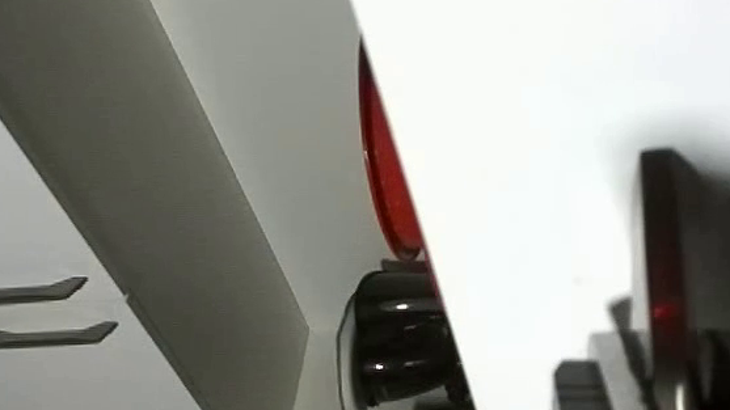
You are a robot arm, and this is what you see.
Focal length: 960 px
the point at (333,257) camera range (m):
1.435
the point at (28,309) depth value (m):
1.125
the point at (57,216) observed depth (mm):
1000
